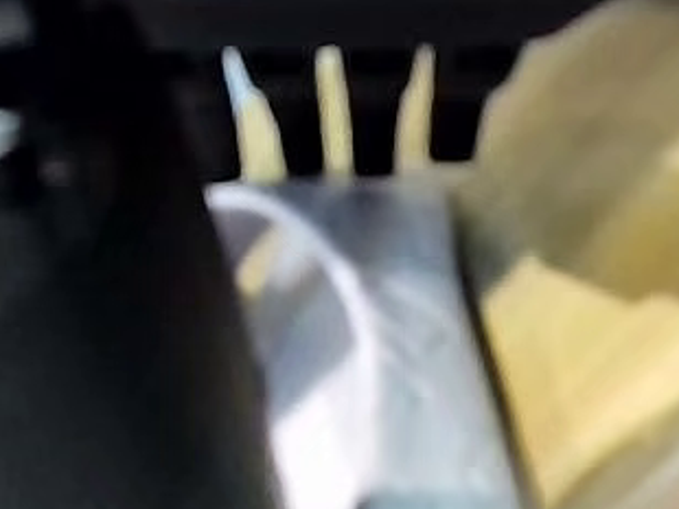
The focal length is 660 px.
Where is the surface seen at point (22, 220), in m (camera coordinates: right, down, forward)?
(-0.025, -0.003, 0.053)

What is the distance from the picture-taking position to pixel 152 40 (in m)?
0.07

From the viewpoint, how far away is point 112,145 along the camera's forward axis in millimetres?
55

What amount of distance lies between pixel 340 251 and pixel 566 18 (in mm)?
73

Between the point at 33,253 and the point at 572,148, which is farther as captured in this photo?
the point at 572,148

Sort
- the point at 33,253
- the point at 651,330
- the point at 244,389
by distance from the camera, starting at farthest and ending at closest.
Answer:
the point at 651,330
the point at 244,389
the point at 33,253

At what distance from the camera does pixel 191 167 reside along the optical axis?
0.07 meters

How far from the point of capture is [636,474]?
0.09m

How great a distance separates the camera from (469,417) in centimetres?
10.9

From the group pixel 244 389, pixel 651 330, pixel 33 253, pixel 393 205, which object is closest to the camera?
pixel 33 253

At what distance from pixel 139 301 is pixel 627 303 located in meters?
0.08

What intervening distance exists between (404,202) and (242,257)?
42 mm

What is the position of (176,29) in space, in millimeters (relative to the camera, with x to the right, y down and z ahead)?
(-16, -23, 64)

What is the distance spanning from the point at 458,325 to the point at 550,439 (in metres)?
0.02

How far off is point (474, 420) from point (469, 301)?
45mm

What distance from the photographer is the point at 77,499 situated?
65 millimetres

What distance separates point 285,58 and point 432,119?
0.04m

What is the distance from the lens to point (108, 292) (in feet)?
0.19

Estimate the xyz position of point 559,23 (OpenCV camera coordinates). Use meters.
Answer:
(0.023, -0.024, 0.066)

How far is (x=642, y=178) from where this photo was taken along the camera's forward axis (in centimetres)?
12.1

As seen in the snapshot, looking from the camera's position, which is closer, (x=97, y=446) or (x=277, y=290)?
(x=97, y=446)

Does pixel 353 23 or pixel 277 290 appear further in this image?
pixel 277 290

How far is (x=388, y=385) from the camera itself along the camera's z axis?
0.11 m
